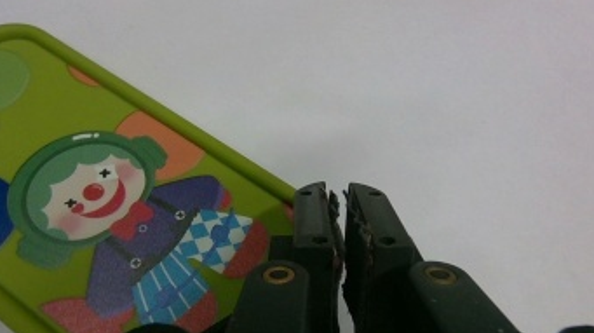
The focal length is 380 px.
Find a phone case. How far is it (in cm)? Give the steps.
Location: (107, 218)
Edge pixels: (1, 319), (144, 96)
Apparent span = √((144 - 1)² + (319 - 96)²) = 265 px
Real span ≈ 7.9 cm
Depth = focal length · real span / apparent span = 380 · 7.9 / 265 = 11.3 cm
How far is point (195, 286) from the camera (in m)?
0.105
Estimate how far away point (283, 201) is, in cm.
12.0
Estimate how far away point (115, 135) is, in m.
0.125
